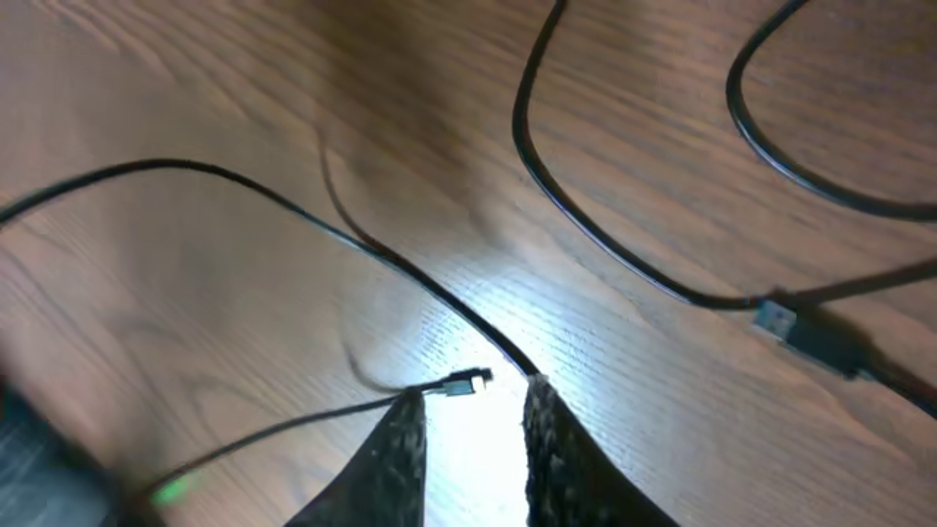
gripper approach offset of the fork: Not visible
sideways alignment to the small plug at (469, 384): 2 millimetres right
